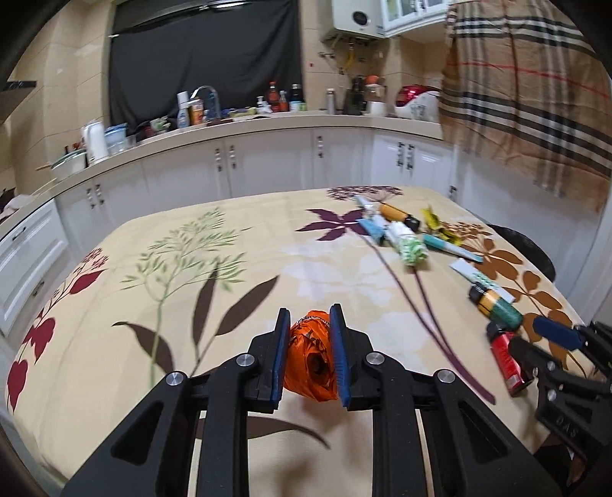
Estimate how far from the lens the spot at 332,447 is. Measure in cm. 10 centimeters, roughly.
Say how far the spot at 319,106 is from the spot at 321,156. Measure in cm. approx 64 centimeters
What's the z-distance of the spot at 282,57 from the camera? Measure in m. About 1.21 meters.
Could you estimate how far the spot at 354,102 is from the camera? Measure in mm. The camera is 1307 millimeters from the spot at 354,102.
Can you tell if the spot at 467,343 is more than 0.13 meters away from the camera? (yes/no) yes
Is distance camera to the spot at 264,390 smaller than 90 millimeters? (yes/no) yes
